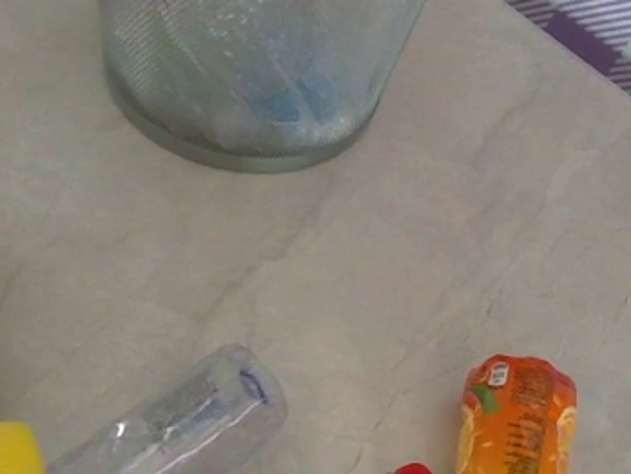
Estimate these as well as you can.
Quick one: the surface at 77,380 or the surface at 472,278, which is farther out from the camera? The surface at 472,278 is further.
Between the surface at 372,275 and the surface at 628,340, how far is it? My estimate is 18.8cm.
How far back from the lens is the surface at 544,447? Its depth is about 36.1cm.
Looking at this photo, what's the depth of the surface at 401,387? Somewhere near 43.6cm.
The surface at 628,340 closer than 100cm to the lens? yes
